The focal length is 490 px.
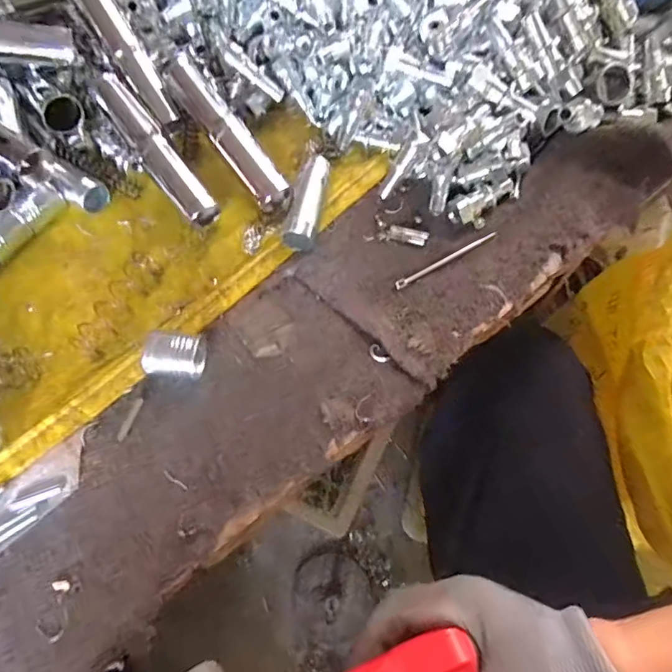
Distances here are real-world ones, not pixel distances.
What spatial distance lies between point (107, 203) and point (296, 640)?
710mm

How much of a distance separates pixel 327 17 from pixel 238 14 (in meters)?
0.087

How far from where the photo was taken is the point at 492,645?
0.237 meters

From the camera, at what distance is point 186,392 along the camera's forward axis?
0.316 metres

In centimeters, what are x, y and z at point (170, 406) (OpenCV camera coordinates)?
(-10.5, 4.5, 31.3)

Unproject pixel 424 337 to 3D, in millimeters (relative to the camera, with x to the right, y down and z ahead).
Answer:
(59, 1, 327)

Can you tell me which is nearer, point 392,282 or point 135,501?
point 135,501

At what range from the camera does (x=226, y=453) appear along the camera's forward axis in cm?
30.1

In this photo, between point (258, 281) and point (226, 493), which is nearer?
point (226, 493)

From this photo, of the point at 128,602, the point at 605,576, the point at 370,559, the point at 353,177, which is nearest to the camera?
the point at 128,602

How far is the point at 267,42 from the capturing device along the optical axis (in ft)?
1.262

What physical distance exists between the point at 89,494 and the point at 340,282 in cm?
20.7

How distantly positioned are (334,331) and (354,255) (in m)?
0.061

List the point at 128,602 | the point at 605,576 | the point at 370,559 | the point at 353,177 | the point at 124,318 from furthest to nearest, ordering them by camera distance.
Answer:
the point at 370,559 > the point at 605,576 > the point at 353,177 > the point at 124,318 > the point at 128,602

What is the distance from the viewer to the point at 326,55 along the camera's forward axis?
0.374 m

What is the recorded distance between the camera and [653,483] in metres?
0.393

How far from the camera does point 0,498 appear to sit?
0.947 ft

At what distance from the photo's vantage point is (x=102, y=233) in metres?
0.365

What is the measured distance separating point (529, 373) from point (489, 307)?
9.22 inches

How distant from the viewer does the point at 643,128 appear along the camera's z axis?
36.1 cm

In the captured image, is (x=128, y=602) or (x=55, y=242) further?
(x=55, y=242)

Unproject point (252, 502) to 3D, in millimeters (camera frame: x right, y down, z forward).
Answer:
(-48, 97, 285)

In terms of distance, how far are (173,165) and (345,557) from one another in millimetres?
677
